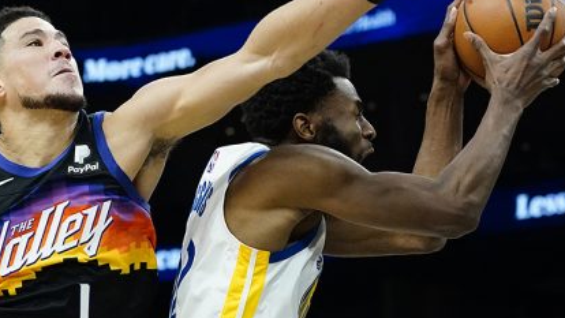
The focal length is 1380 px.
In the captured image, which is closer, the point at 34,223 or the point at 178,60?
the point at 34,223

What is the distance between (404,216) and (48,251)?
98cm

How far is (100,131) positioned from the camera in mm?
3985

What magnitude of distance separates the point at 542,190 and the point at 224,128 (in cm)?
485

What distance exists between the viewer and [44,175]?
3.89m

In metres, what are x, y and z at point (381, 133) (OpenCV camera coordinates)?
(1.37, -0.36, 19.23)

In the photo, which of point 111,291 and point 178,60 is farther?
point 178,60

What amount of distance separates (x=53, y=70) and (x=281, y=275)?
94 cm

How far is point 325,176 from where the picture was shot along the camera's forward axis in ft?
12.1

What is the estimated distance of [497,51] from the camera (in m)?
4.01

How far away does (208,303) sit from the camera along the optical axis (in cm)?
366

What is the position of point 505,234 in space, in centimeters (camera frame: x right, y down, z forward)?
(256, 86, 1601)

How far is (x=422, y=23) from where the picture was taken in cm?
1546

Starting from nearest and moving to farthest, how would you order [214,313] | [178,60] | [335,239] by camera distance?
[214,313]
[335,239]
[178,60]

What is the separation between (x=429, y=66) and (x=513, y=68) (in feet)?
42.6

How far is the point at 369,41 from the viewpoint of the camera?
1596cm

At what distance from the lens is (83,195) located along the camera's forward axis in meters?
3.86

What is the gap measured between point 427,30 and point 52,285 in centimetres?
1200

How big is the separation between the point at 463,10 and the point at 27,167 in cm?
136

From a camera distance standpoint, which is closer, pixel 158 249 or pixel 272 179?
pixel 272 179

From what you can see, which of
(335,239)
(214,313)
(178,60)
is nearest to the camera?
(214,313)

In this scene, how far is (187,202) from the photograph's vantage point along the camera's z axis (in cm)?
2098

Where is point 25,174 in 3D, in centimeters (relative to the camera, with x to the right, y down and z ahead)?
(-73, 4, 390)
